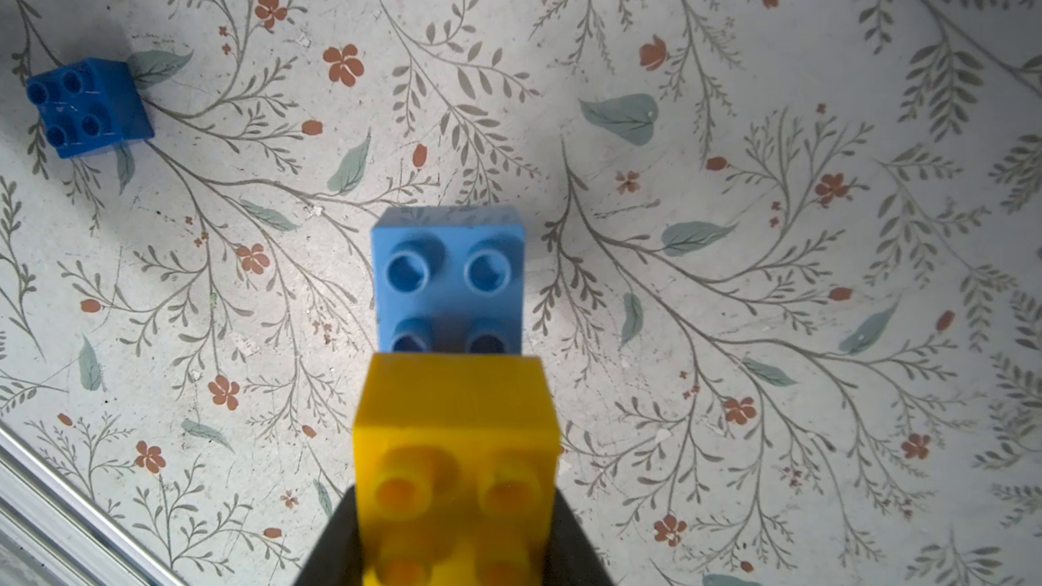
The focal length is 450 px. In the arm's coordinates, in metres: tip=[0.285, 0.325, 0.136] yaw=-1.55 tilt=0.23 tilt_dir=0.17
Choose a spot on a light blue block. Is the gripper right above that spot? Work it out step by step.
Light blue block: pixel (448, 282)
Where the gripper would land: (460, 510)
Offset right in the picture ≈ -0.002 m
Offset up in the picture ≈ 0.045 m
Picture right, in the arm's axes = (cos(yaw), sin(yaw)) = (cos(-1.55), sin(-1.55)) = (0.021, -1.000)
Picture up, in the arm's axes = (-sin(yaw), cos(yaw)) = (1.000, 0.021)
Move = offset right × picture right + offset up × picture up = -0.002 × (0.021, -1.000) + 0.045 × (1.000, 0.021) = (0.045, 0.003) m
New position = tip + move = (0.285, 0.325) + (0.045, 0.003) = (0.330, 0.328) m
Length of the move = √(0.045² + 0.003²) = 0.045 m
Lined up (within 0.02 m)? 0.045 ≥ 0.02, so no
